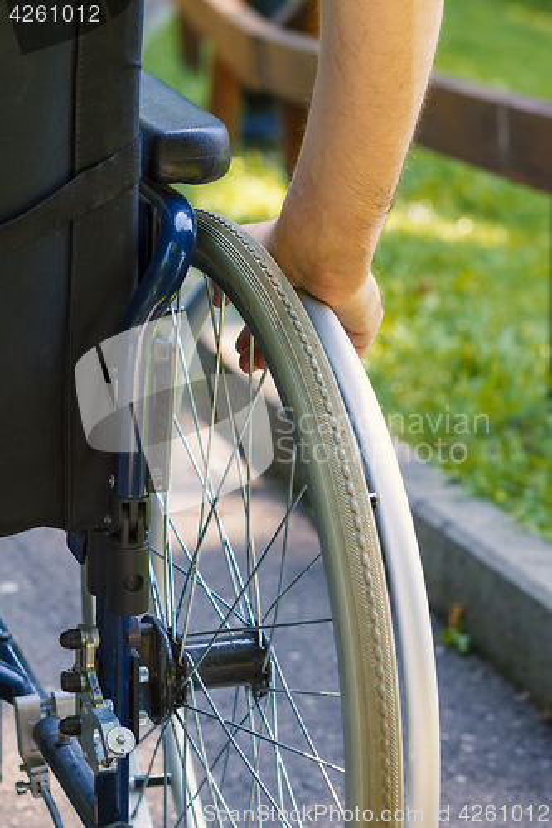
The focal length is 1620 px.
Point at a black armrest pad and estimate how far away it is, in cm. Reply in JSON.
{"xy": [179, 138], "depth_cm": 107.4}
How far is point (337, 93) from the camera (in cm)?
104.8
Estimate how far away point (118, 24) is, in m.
1.00
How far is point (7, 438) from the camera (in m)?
1.06
